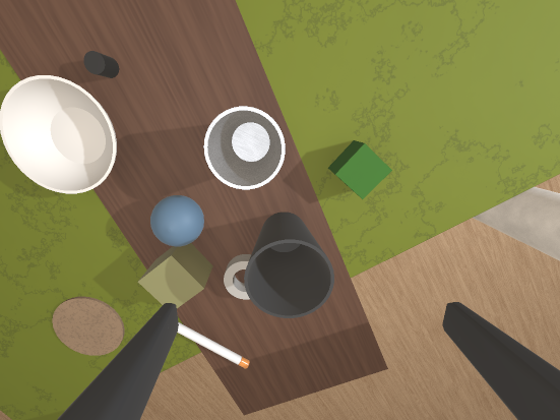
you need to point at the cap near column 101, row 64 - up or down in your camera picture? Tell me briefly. Looks like up.
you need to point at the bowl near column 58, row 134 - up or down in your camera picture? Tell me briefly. Looks like up.
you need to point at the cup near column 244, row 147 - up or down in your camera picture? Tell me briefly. Looks like up.
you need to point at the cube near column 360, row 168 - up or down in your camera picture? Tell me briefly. Looks like up.
